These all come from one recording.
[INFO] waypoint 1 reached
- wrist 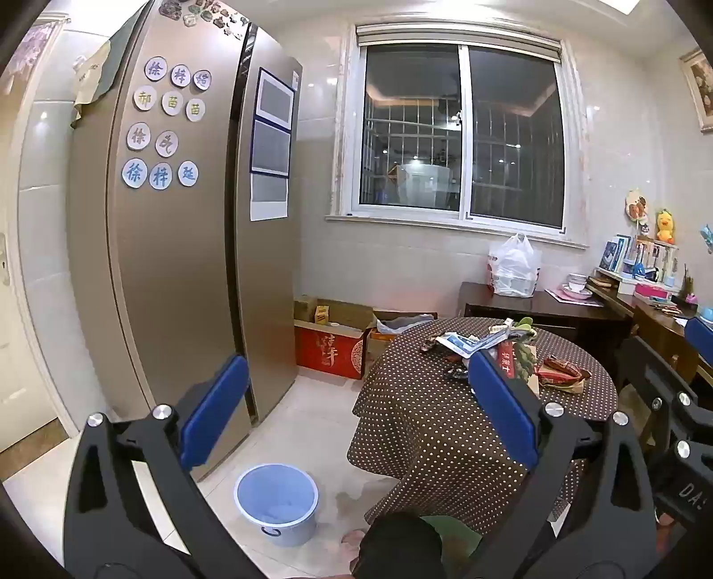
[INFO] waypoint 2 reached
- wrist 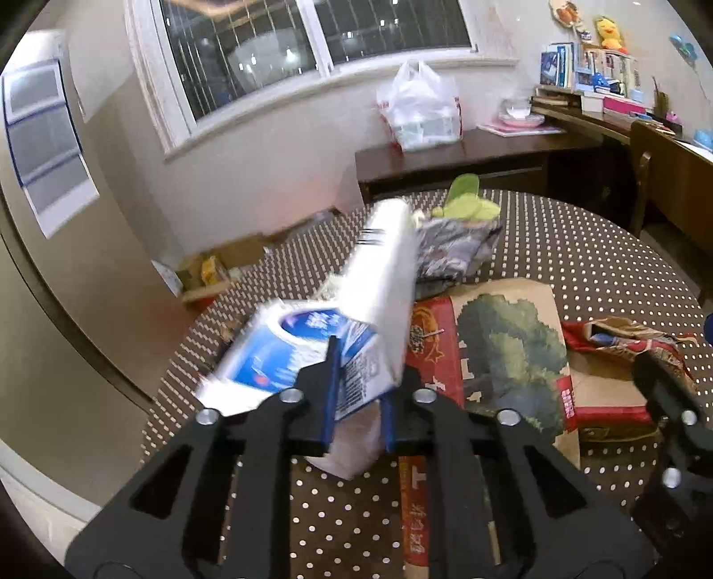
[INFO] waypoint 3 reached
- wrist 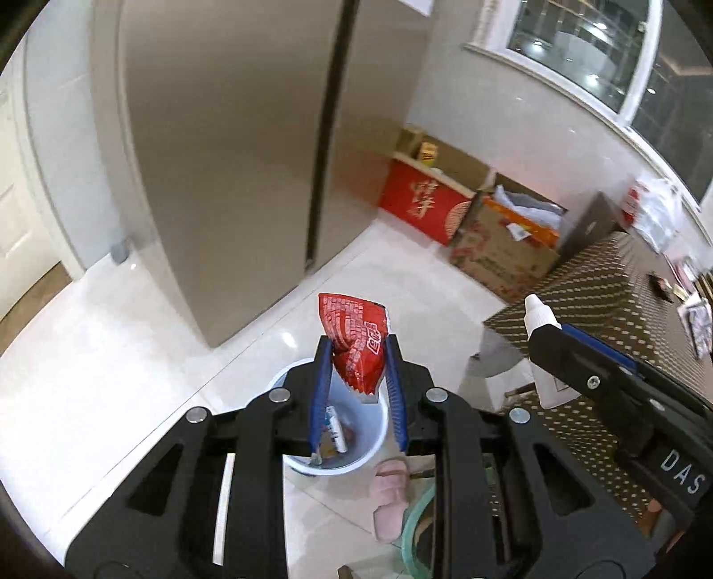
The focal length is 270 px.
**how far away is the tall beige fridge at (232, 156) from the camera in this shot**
16.7in.

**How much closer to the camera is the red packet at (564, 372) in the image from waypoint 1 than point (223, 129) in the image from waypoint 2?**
19.6in.

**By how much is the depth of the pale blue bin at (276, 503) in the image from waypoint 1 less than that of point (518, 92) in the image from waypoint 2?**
6.5in.

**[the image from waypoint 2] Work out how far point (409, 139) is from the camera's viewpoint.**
31.5in.

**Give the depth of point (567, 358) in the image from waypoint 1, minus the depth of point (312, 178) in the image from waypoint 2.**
-22.1in.

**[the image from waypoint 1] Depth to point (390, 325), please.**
57.1in.

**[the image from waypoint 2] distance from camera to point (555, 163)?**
25.2in.

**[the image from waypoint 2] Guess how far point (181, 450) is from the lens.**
1.9in.

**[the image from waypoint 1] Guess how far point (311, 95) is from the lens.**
59.1in.

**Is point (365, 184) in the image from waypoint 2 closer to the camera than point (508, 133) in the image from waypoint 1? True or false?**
True.

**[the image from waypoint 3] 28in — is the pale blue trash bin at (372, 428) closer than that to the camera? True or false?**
True.

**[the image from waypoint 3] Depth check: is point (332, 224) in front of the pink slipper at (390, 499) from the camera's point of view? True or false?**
False.

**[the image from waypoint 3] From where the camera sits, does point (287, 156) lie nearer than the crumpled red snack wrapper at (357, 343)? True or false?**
False.

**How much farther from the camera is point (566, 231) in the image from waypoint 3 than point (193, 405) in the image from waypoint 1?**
37.8in.

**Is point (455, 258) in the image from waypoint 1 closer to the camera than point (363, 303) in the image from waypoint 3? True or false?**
False.

